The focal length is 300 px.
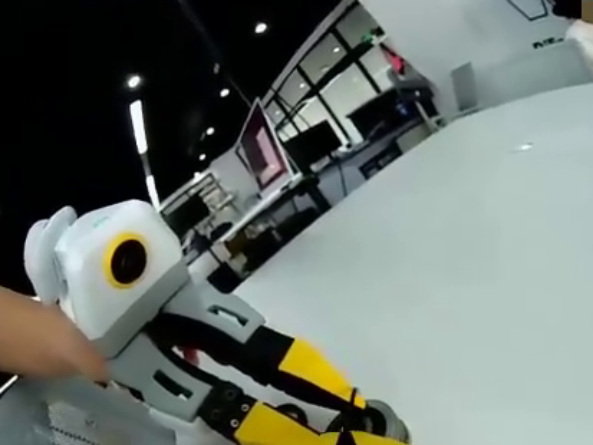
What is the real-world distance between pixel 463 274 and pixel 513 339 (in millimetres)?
81

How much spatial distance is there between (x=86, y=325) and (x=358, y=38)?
11.111 feet

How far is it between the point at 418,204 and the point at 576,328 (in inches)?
11.89

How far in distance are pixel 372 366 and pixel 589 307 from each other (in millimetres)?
141

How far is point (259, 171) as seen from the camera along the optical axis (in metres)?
0.890

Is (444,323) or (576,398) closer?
(576,398)

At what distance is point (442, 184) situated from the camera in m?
0.400

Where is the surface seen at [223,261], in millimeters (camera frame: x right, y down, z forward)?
(-717, 363, 2891)

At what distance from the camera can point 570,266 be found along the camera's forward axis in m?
0.128

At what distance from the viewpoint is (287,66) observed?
11.165ft

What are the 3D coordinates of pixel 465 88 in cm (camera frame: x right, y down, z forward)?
(102.6, -92.9, 161.5)

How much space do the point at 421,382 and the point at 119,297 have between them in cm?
16.4

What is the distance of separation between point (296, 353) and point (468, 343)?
3.82 inches

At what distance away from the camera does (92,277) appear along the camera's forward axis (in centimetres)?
11.7

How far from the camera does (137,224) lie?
0.137 metres

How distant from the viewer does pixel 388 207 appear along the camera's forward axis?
1.507 feet

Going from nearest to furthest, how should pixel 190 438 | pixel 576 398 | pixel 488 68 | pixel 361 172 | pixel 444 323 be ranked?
pixel 576 398
pixel 444 323
pixel 190 438
pixel 488 68
pixel 361 172

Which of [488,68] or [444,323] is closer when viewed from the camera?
[444,323]

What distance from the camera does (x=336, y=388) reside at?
130mm

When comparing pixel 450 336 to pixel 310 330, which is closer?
pixel 450 336

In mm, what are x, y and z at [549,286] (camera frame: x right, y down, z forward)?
(147, 31, 130)

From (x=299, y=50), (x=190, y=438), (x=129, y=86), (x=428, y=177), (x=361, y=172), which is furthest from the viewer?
(x=299, y=50)

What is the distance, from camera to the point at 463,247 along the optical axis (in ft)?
0.752
